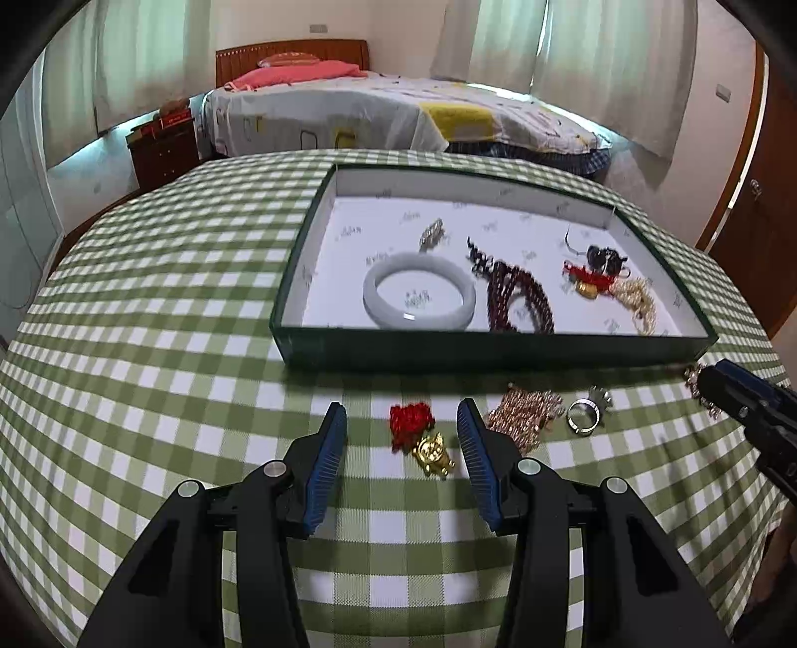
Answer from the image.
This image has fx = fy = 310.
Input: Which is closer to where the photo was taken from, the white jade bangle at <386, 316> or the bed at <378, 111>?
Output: white jade bangle
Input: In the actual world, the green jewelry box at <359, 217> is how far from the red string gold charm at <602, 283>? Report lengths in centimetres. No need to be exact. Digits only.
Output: 22
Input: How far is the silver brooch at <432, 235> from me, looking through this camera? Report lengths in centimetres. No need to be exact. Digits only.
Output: 23
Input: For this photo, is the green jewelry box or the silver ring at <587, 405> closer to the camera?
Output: silver ring
